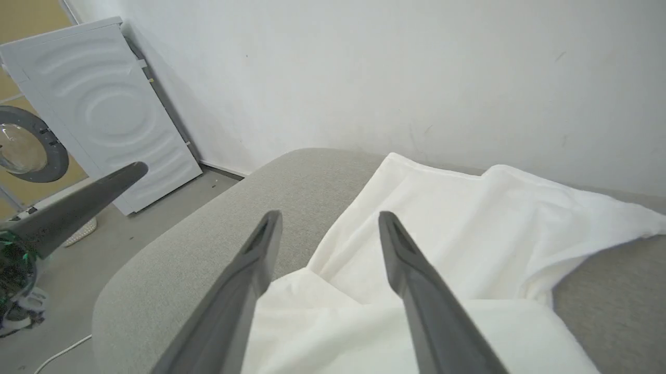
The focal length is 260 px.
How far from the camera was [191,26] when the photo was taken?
877 millimetres

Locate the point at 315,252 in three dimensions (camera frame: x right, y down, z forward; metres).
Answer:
(-0.017, 0.072, 0.276)

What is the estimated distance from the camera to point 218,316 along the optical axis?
64 millimetres

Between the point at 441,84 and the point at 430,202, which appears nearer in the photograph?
the point at 430,202

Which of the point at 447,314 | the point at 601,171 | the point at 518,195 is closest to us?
the point at 447,314

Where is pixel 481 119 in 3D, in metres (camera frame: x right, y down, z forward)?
(0.265, -0.119, 0.450)

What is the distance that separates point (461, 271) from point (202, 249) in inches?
13.14

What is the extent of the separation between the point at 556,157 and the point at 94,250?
5.541ft

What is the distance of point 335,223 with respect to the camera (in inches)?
12.13

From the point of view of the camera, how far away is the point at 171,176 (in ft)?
4.684

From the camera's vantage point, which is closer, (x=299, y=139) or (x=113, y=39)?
(x=299, y=139)

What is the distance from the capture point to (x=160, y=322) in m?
0.277

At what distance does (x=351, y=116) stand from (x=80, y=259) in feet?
4.572

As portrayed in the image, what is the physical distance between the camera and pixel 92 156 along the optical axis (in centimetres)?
116.9

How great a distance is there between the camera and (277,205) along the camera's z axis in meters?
0.413

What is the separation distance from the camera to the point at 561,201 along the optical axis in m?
0.262

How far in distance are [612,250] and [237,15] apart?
2.891 ft

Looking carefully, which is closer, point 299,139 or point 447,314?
point 447,314

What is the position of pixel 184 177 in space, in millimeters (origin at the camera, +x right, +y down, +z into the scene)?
(-851, -51, 1473)

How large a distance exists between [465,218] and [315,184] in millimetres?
241

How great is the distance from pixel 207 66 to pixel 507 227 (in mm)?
1083

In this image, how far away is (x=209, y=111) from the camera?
46.84 inches

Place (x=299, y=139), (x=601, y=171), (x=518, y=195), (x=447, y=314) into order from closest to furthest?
(x=447, y=314) < (x=518, y=195) < (x=601, y=171) < (x=299, y=139)
